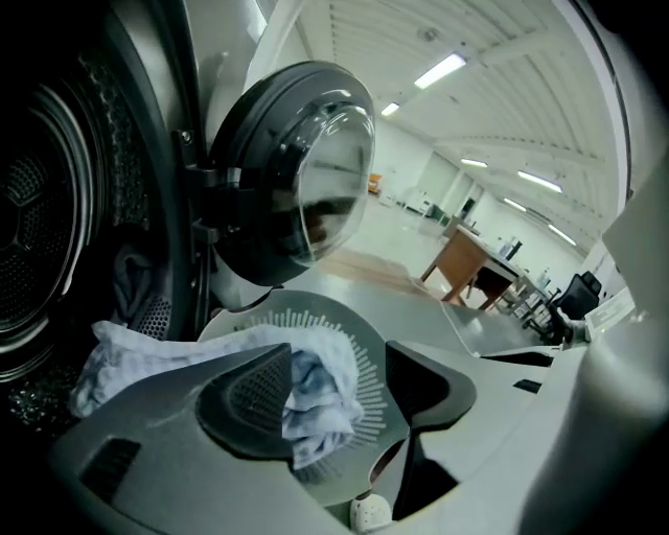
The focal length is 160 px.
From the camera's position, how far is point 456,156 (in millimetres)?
3947

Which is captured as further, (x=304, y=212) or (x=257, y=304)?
(x=257, y=304)

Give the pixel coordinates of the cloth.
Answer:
[313,402]

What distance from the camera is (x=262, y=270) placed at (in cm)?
24.8

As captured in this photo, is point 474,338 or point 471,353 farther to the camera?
point 474,338

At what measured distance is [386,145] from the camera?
14.354ft

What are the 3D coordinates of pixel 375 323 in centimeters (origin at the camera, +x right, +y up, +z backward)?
(16.4, -25.1, -66.1)

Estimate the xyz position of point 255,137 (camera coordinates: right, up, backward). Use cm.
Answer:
(-8.2, 12.8, -12.0)

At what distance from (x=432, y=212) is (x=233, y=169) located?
6835 millimetres

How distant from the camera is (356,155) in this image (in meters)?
0.28

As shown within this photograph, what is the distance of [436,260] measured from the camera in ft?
3.92

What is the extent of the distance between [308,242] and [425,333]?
760mm

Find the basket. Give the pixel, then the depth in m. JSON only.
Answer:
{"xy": [313, 312], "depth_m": 0.346}

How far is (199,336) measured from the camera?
0.18 m

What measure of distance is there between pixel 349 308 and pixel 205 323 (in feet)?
0.84

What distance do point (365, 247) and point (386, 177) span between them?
14.618 feet

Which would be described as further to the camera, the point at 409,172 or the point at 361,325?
the point at 409,172

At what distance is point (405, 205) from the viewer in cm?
547.4

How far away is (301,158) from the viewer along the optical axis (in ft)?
0.54
